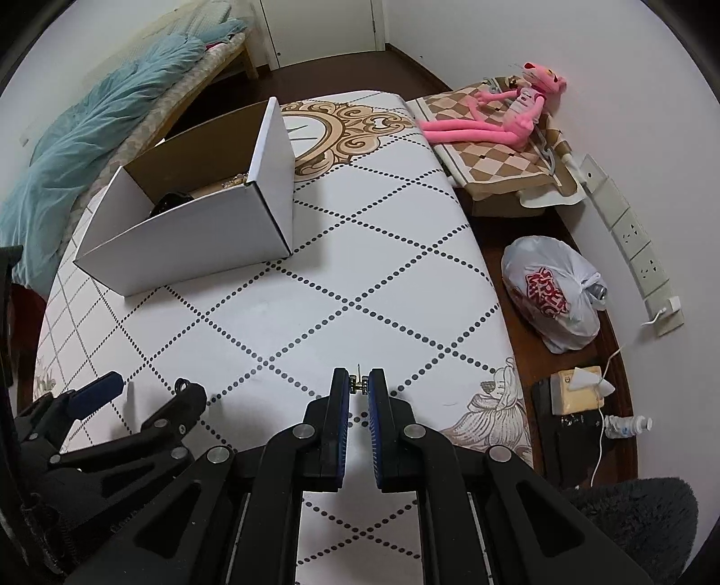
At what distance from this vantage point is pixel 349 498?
12.0 centimetres

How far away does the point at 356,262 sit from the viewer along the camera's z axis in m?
0.176

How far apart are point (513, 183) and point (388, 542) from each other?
2.052ft

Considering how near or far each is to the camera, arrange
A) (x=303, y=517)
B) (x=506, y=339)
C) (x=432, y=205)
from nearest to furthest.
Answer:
(x=303, y=517), (x=506, y=339), (x=432, y=205)

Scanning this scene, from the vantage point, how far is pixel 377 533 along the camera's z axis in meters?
0.110

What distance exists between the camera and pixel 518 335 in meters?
0.561

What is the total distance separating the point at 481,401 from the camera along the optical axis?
133 millimetres

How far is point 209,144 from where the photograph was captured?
190 mm

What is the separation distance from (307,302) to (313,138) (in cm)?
18.4

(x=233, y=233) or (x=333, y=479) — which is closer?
(x=333, y=479)

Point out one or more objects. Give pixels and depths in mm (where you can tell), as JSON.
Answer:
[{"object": "white plastic bag", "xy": [553, 293], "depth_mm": 417}, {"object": "pink plush toy", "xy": [495, 117], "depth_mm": 586}, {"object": "teal blanket", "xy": [81, 134]}, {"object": "tiny metal earring", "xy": [358, 383]}, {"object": "power strip", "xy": [630, 243]}]

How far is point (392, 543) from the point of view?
0.348ft

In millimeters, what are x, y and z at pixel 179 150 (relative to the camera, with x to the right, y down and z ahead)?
(-163, -142, 185)

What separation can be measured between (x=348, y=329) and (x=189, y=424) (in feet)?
0.338

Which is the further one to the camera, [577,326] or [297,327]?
[577,326]

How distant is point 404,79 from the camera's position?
1.181 meters

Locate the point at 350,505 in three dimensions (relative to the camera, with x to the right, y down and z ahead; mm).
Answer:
(-4, 104, 118)

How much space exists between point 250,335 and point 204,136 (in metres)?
0.181
